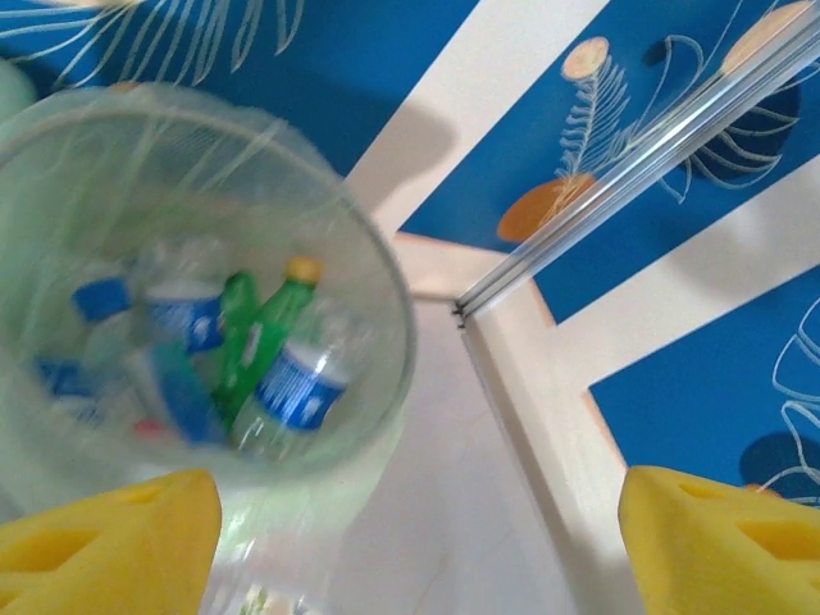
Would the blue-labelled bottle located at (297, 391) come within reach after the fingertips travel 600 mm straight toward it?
yes
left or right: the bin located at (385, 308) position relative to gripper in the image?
left
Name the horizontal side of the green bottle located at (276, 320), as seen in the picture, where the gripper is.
right
